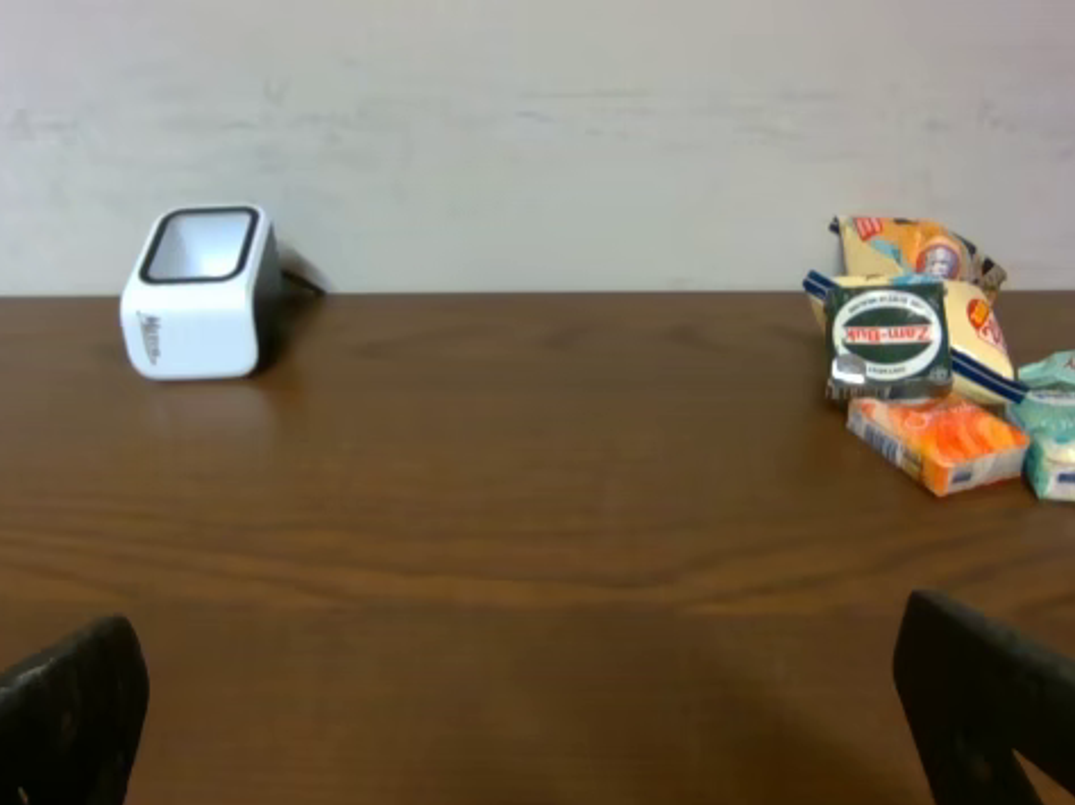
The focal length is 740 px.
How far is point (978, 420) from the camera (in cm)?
38.4
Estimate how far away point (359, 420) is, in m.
0.460
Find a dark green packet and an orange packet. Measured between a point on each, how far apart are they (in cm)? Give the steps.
Dark green packet: at (887, 339), depth ≈ 41.4 cm
Orange packet: at (944, 441), depth ≈ 37.7 cm
Offset across the image ≈ 5.7 cm
Depth offset = 41.4 - 37.7 = 3.7 cm
Total distance = √(offset across the image² + depth offset²) = √(5.7² + 3.7²) = 6.8 cm
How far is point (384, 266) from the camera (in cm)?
61.0
